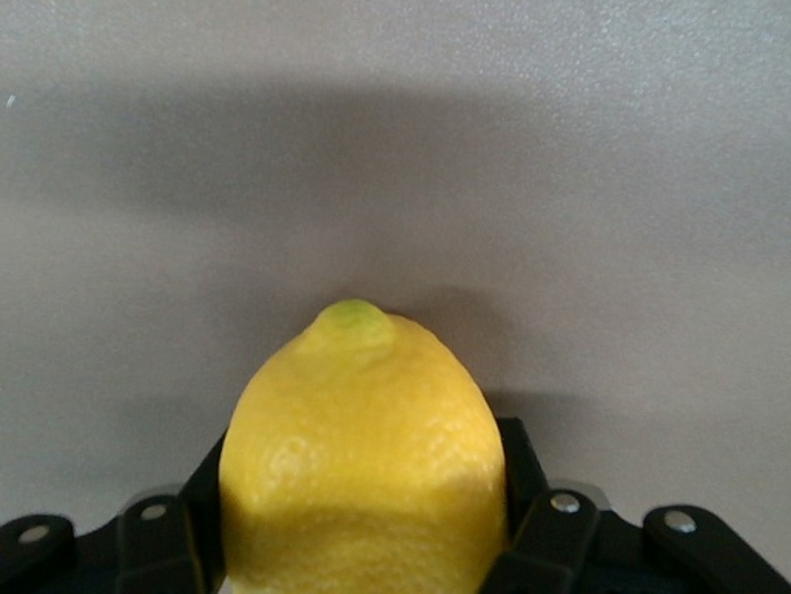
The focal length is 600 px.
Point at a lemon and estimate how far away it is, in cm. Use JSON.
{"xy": [361, 462], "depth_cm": 11.1}
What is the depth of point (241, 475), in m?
0.116
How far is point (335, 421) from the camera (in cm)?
11.5
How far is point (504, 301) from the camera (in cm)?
14.8
